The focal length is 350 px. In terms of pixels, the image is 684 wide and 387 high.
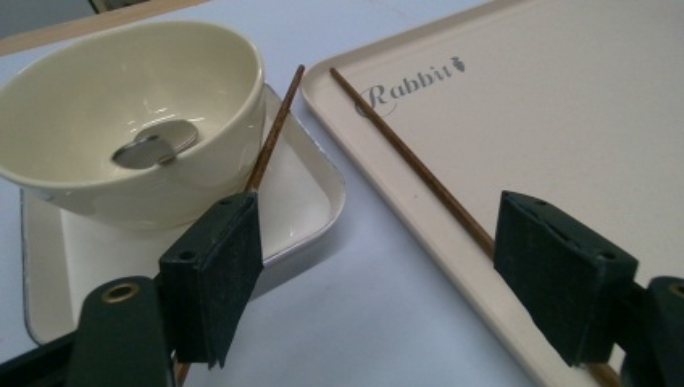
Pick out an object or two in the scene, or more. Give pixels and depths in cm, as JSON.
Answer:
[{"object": "loose chopstick", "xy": [275, 134], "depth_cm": 20.0}, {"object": "small plate", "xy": [312, 200], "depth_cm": 19.6}]

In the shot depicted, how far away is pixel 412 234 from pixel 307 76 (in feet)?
0.461

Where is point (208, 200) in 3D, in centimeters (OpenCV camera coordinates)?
(-6.2, 0.3, 16.1)

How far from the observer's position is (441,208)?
190mm

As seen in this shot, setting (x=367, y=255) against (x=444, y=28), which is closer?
(x=367, y=255)

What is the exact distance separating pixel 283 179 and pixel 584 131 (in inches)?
7.65

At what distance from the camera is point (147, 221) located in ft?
0.507

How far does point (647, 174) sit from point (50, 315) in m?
0.315

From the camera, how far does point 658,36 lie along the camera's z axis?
0.286m

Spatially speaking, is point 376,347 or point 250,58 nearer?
point 376,347

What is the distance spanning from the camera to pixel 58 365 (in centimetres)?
5.9

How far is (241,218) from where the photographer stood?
0.279 ft

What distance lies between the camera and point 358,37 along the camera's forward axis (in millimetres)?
304

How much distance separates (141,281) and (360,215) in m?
0.134

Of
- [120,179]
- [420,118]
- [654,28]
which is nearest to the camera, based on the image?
[120,179]

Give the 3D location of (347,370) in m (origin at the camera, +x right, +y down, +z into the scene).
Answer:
(0.002, 0.074, 0.145)

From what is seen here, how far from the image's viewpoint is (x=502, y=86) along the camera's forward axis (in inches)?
9.96

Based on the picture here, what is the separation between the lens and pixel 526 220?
85mm
